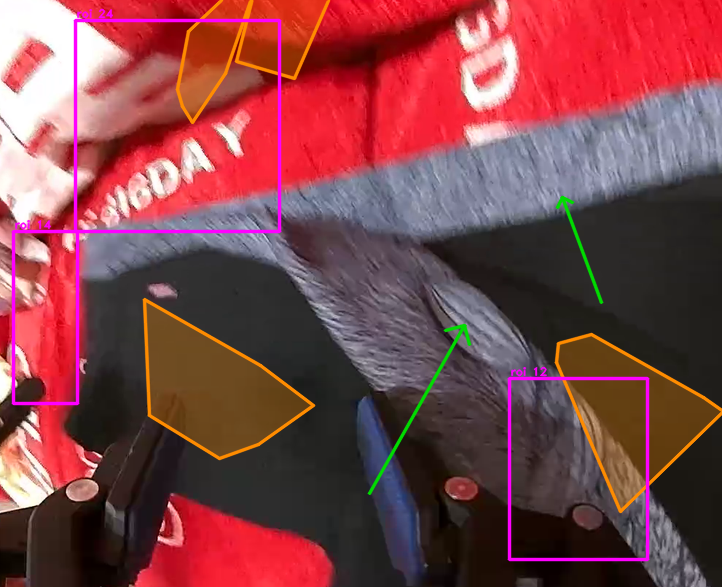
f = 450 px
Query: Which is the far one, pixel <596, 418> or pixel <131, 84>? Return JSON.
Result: {"estimate": "pixel <131, 84>"}
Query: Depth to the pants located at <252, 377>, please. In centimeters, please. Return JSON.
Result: {"estimate_cm": 23.6}
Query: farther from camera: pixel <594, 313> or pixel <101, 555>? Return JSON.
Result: {"estimate": "pixel <594, 313>"}
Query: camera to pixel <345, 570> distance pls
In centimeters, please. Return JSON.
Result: {"estimate_cm": 19.3}
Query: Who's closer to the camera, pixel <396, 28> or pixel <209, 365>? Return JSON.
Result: {"estimate": "pixel <396, 28>"}
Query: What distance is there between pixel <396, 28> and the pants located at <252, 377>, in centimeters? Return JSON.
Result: {"estimate_cm": 20.1}
